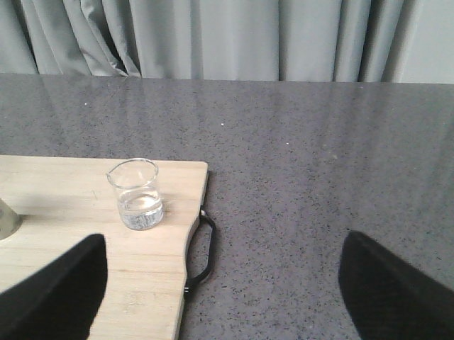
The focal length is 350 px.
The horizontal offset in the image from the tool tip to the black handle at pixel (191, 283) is 3 centimeters to the left.
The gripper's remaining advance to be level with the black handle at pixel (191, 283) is 15 centimeters.
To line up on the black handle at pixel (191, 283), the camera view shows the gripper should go down.
